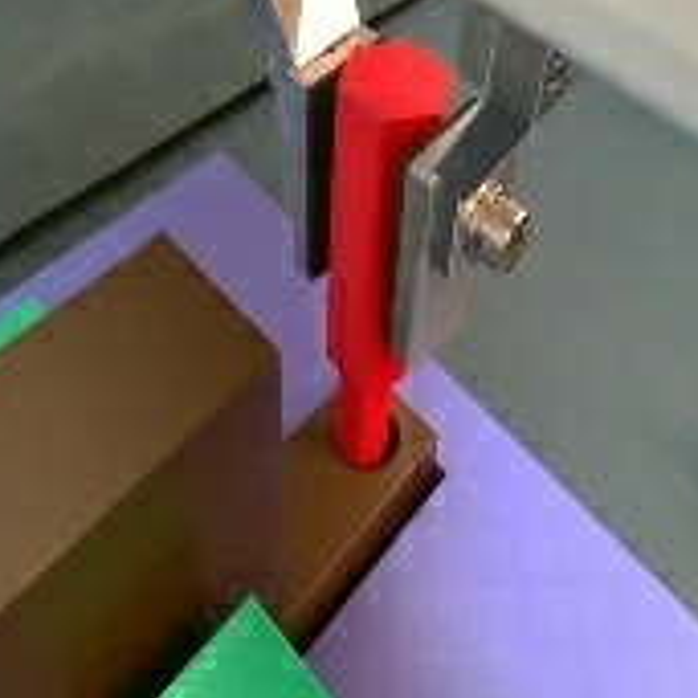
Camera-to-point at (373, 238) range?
13 cm
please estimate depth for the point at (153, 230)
23 cm
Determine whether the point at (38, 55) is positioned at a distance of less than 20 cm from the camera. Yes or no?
no
